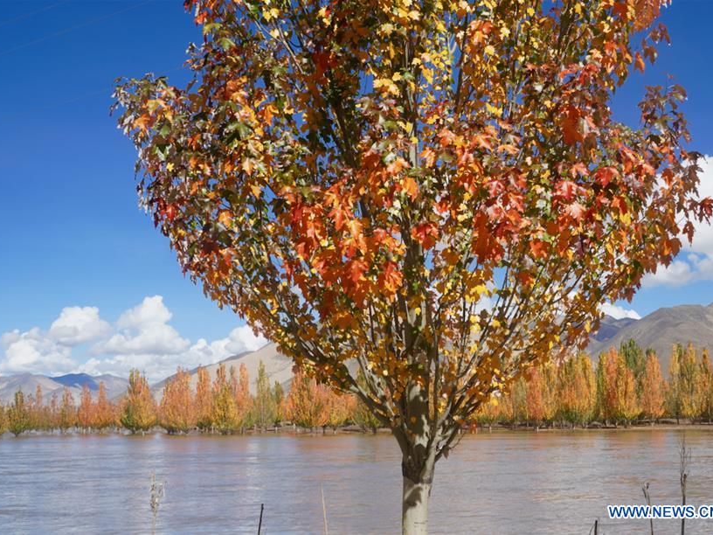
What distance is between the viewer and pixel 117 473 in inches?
1738

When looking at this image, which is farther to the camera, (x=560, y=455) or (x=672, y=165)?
(x=560, y=455)

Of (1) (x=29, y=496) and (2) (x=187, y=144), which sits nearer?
(2) (x=187, y=144)

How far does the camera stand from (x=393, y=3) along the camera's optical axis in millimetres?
5560

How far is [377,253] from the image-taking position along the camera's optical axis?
17.2ft

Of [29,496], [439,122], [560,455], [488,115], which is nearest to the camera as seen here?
[439,122]

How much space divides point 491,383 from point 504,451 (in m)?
53.5

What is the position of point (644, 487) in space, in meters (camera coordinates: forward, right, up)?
(6.27, 2.39, -1.83)

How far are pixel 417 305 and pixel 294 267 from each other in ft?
3.49

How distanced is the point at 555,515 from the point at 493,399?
19.0 m

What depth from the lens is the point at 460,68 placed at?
6.11 meters

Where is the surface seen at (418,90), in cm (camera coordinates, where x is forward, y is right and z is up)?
(617, 51, 145)

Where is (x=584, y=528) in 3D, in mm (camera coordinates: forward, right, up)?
(20454, 6174, -7076)

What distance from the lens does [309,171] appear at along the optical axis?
6.01 m

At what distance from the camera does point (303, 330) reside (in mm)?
6220

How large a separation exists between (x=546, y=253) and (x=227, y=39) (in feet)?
8.90

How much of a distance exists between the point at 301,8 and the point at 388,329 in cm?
275

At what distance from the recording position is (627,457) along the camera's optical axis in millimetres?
45899

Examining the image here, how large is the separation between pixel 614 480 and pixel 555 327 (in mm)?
29436

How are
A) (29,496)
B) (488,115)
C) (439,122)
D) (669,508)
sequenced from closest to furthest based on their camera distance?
(439,122), (488,115), (669,508), (29,496)

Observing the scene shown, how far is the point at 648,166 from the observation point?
15.3 ft

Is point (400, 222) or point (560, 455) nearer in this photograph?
point (400, 222)

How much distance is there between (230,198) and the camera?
562 centimetres
